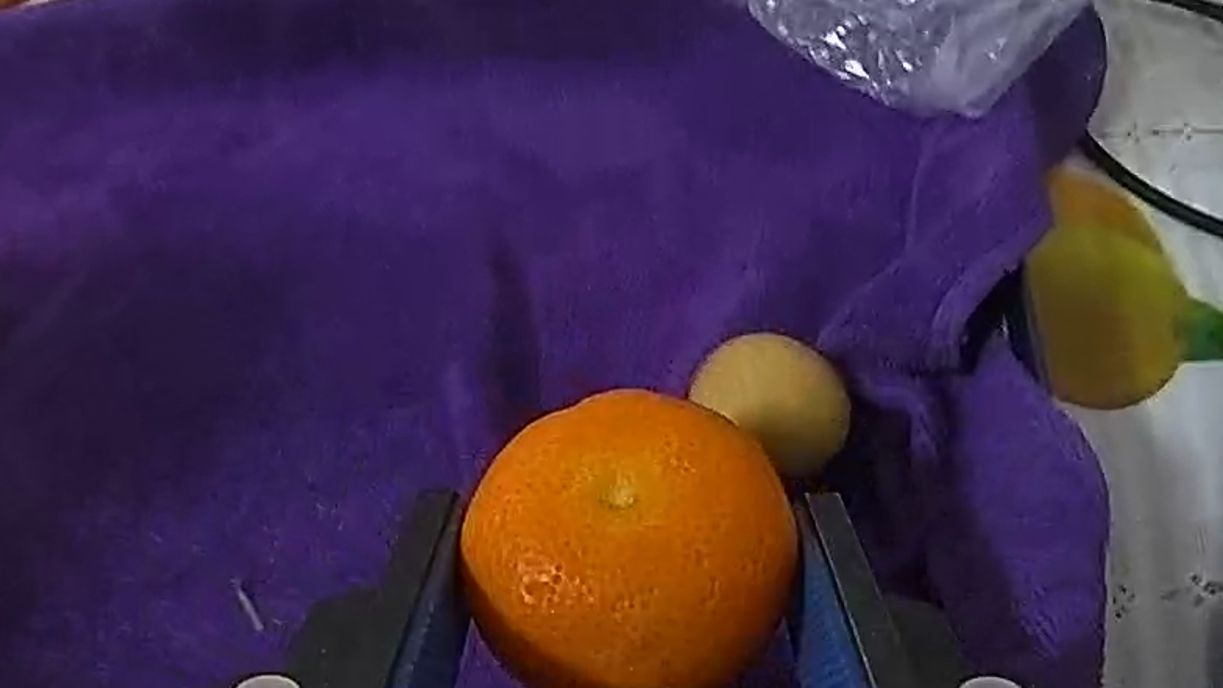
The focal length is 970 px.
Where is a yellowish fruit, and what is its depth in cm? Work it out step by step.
Position in the image: (769, 384)
Edge pixels: (720, 346), (841, 447)
Size in pixels = sqrt((841 - 720)**2 + (447 - 346)**2) = 158 px
Physical size ~ 2.5 cm
Depth = focal length * physical size / size in pixels = 970 * 2.5 / 158 = 15.3 cm
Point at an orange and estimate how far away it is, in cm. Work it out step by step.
Position in the image: (630, 546)
Edge pixels: (470, 503), (784, 601)
Size in pixels = sqrt((784 - 470)**2 + (601 - 503)**2) = 329 px
Physical size ~ 3.8 cm
Depth = focal length * physical size / size in pixels = 970 * 3.8 / 329 = 11.2 cm
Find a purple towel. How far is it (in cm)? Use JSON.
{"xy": [294, 236], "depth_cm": 21.5}
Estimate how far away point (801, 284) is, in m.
0.178
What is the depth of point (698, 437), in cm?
11.3
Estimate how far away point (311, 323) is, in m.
0.194
